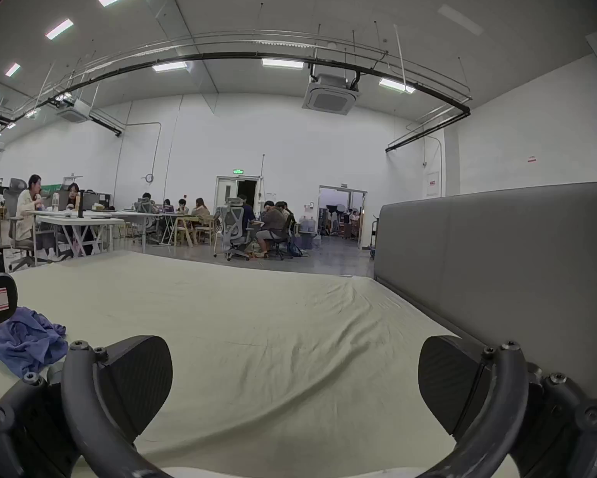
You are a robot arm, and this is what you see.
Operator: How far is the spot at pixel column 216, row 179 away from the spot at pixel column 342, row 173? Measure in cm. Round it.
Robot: 437
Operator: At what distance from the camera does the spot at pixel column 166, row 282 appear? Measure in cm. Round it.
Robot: 94
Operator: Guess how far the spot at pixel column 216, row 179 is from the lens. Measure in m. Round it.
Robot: 6.90
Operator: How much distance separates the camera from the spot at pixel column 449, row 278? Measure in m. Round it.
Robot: 0.72
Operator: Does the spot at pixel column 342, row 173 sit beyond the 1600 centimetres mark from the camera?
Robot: No.
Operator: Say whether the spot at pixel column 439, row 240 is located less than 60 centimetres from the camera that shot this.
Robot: No.
